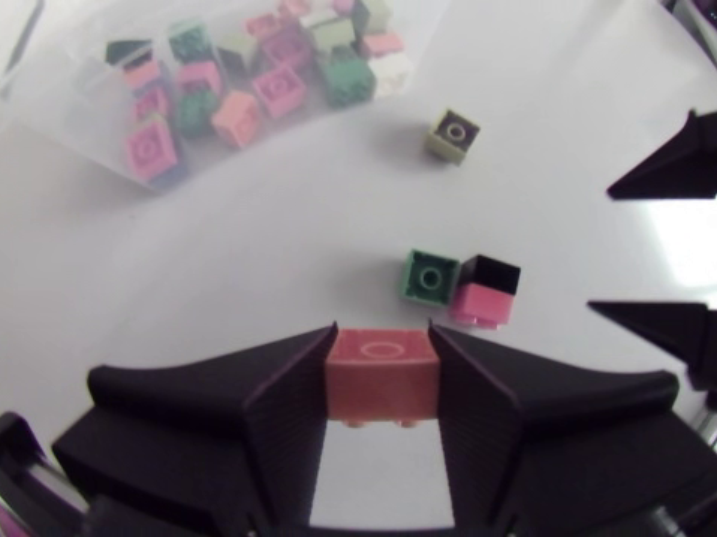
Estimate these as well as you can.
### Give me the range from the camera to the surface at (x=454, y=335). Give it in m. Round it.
0.09

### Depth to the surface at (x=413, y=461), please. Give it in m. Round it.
0.21

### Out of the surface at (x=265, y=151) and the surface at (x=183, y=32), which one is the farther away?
surface at (x=265, y=151)

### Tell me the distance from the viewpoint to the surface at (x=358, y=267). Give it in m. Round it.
0.23

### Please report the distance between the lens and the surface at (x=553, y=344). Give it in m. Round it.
0.22

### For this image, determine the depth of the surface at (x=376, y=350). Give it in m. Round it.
0.10

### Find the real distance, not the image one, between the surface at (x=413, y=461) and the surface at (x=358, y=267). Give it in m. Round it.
0.14

